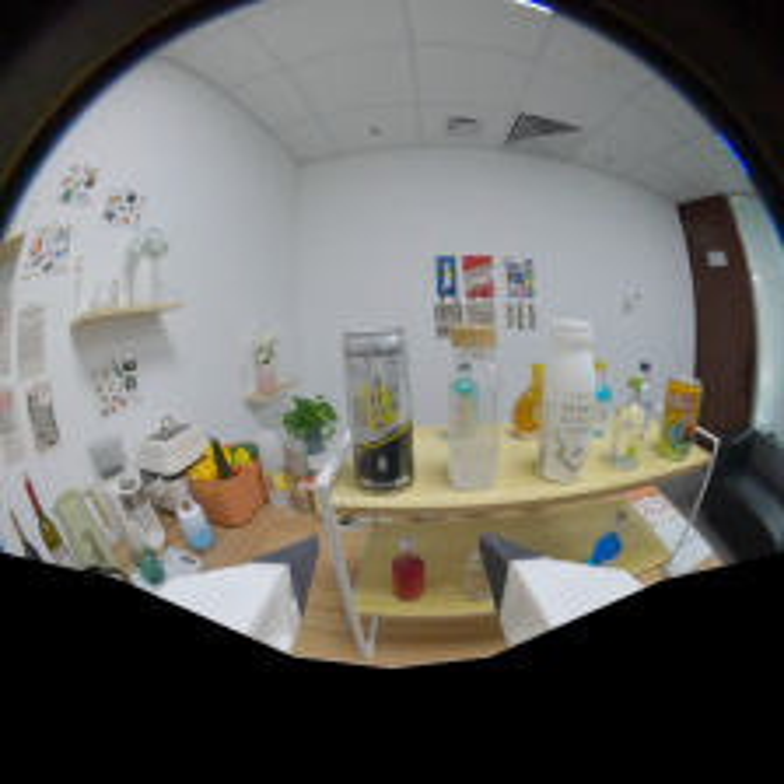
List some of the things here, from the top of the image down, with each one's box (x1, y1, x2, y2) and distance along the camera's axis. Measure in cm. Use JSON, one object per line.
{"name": "white bottle", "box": [539, 318, 595, 483], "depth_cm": 22.8}
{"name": "clear glass bottle", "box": [448, 326, 500, 490], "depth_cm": 24.1}
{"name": "black silver can", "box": [343, 329, 413, 494], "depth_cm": 23.1}
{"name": "clear glass bottle", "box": [592, 360, 612, 438], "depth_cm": 32.1}
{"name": "yellow glass bottle", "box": [511, 364, 546, 441], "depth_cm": 35.4}
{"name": "white vase", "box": [259, 364, 276, 396], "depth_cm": 141.5}
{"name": "clear glass bottle", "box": [609, 374, 644, 469], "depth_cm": 23.7}
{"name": "green potted plant", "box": [284, 396, 336, 455], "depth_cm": 145.1}
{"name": "white bottle", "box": [259, 430, 290, 508], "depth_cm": 73.9}
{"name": "orange basket", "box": [186, 458, 266, 528], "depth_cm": 64.7}
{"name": "blue bottle", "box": [178, 500, 217, 553], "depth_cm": 55.1}
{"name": "blue bottle", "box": [588, 511, 626, 567], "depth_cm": 27.0}
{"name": "red bottle", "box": [392, 536, 424, 602], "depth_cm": 29.9}
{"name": "clear glass bottle", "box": [462, 550, 490, 602], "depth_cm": 28.8}

